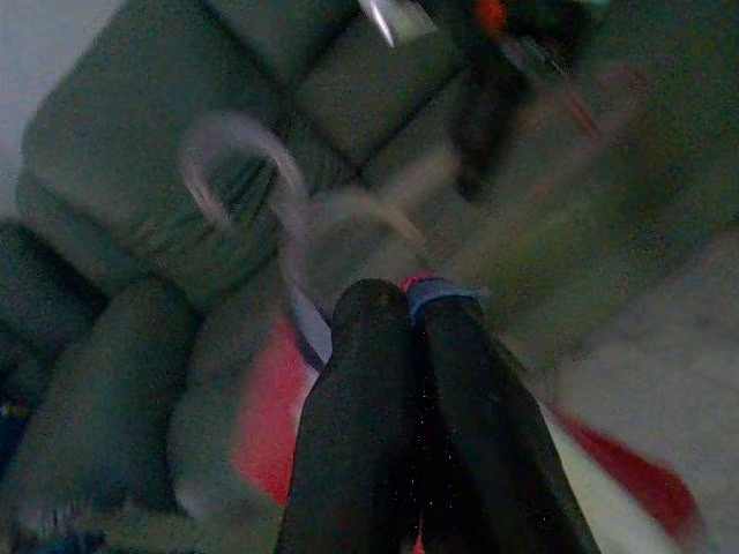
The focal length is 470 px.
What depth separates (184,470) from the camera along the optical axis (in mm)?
682

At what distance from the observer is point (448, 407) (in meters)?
0.062

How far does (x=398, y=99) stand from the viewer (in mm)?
868

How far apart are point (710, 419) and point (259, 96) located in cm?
91.1

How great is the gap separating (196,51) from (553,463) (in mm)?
988

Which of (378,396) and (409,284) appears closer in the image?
(378,396)

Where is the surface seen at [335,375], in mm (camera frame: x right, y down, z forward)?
(-5, 14, 67)

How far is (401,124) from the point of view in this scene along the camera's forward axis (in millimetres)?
881

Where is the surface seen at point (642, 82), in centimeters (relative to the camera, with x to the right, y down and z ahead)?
(29.9, -21.5, 51.3)

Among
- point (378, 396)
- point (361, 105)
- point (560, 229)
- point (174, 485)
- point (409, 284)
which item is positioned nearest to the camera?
point (378, 396)

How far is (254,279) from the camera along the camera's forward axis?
908 millimetres

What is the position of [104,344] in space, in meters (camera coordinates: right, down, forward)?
(-0.496, 0.126, 0.869)

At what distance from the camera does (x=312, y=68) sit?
3.002ft

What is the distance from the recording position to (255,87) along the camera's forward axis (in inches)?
35.83

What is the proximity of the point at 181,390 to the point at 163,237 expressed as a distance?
1.022 ft

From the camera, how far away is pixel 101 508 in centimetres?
64.3

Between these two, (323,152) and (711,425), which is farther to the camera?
(323,152)

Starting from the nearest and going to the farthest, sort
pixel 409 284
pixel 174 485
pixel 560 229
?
pixel 409 284
pixel 560 229
pixel 174 485

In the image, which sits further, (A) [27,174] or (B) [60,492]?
(A) [27,174]

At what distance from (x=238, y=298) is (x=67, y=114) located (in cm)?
47.1

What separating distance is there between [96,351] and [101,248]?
10.01 inches

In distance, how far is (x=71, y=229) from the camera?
99.6 centimetres

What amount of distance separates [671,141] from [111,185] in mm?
923
